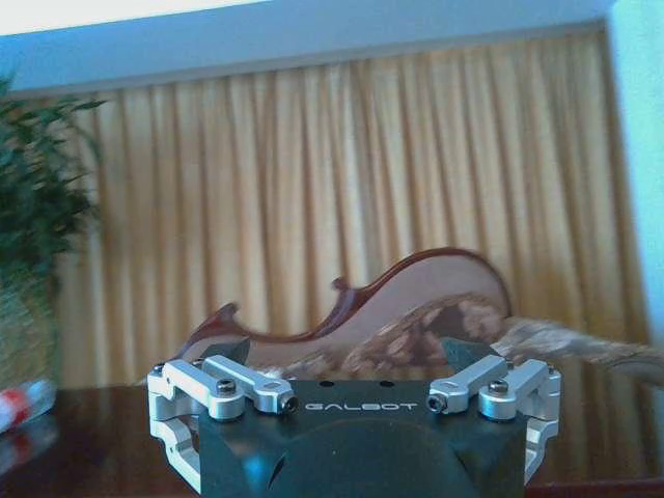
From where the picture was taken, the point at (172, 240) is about 265 cm away.
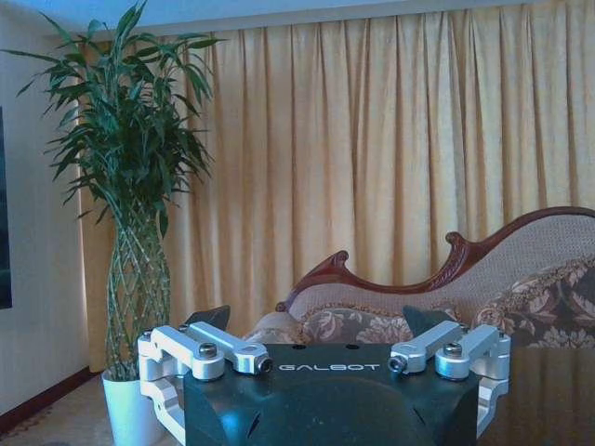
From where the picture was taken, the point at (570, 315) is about 146 cm away.
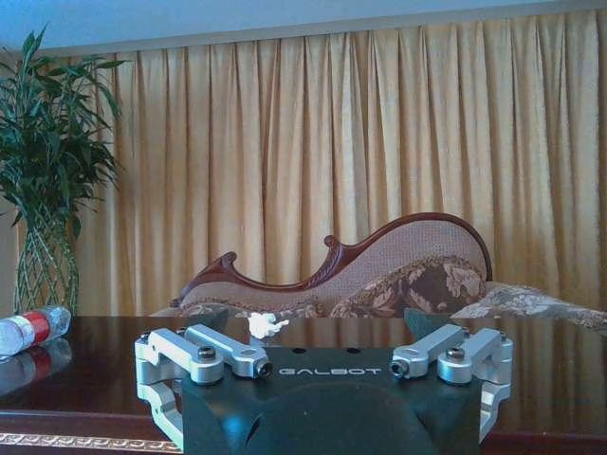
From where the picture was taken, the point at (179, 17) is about 219 cm away.
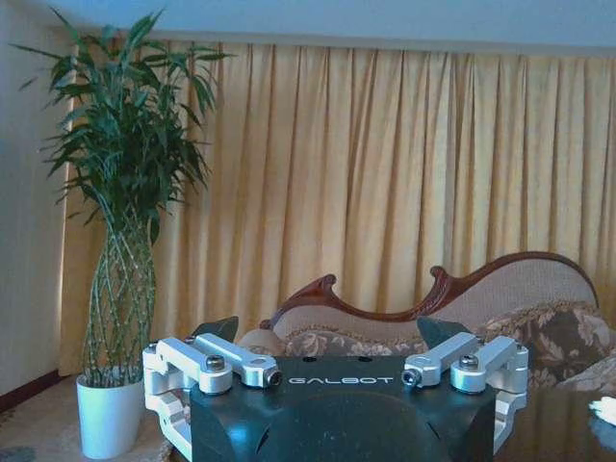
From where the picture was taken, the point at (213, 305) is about 253 cm away.
